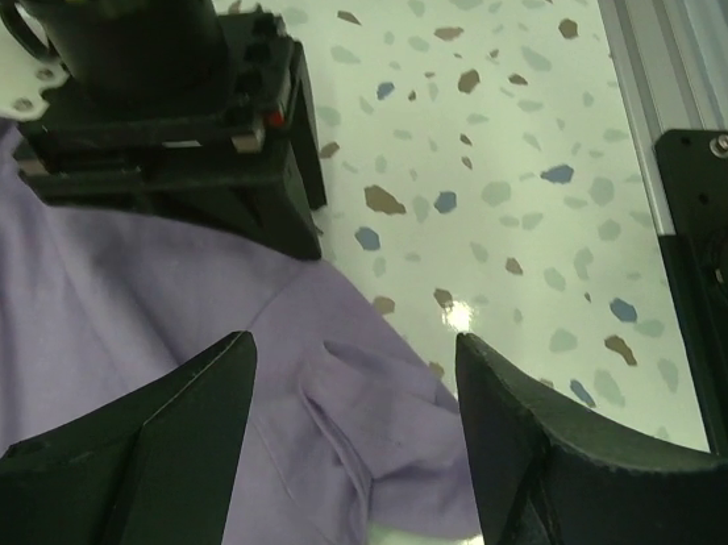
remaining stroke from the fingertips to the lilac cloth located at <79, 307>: 0.074 m
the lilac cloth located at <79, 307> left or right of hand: left
